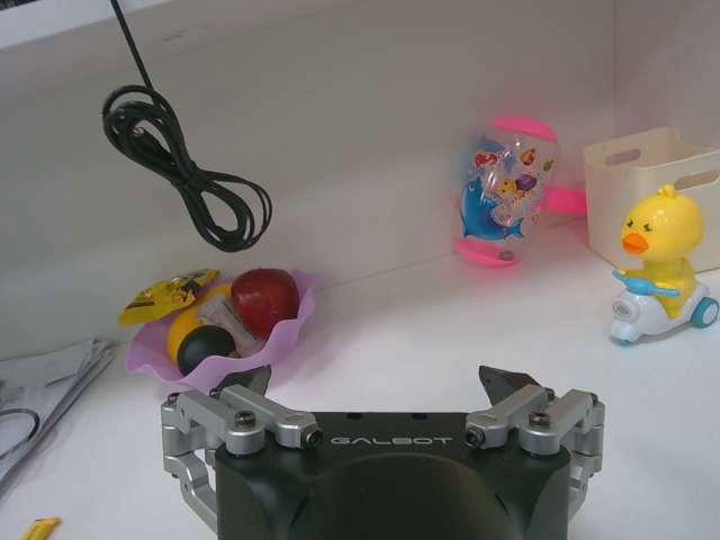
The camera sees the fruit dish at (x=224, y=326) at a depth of 49 cm.
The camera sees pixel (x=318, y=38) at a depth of 49 cm.
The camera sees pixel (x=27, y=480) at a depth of 41 cm.
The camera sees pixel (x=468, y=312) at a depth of 47 cm.
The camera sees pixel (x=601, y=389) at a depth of 33 cm.
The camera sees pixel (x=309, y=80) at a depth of 51 cm.
